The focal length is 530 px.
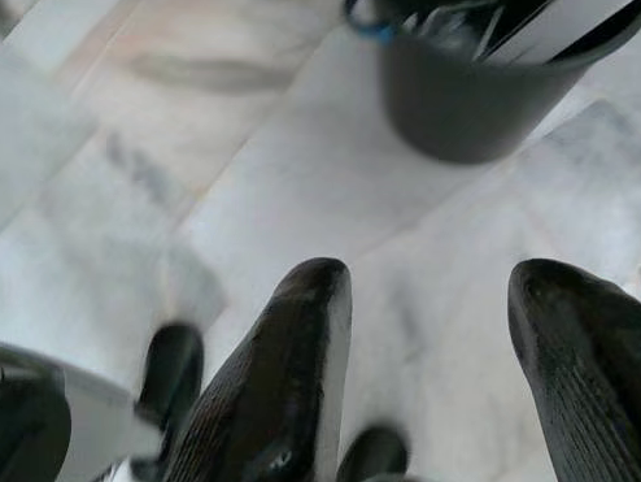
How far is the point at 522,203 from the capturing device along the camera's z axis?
0.68 metres

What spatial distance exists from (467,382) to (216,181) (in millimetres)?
417

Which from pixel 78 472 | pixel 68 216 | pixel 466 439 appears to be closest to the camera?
pixel 78 472

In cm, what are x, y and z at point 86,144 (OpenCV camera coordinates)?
(-32.4, -13.4, 74.7)

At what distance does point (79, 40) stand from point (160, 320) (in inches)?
17.39

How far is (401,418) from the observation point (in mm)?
631

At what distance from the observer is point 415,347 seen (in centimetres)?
64.7

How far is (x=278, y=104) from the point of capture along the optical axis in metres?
0.74

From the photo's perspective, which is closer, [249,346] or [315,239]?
[249,346]

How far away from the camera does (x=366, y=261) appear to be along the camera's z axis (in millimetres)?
676

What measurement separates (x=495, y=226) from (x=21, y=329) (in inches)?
24.58

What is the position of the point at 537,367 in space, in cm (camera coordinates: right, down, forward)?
(3.7, 2.1, 8.6)

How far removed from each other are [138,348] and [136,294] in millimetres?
69

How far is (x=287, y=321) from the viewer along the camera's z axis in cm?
7.1

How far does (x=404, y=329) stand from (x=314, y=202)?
0.20 m

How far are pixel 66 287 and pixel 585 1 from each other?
0.68 m

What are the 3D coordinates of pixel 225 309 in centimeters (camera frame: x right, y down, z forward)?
(-12.0, 8.7, 67.7)

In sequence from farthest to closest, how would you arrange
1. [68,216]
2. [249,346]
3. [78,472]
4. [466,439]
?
[68,216] > [466,439] > [78,472] > [249,346]

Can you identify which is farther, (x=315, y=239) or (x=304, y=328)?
(x=315, y=239)

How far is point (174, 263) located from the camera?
0.70 metres

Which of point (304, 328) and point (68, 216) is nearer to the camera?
point (304, 328)

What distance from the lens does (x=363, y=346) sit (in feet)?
2.15

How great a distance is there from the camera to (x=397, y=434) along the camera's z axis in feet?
2.06
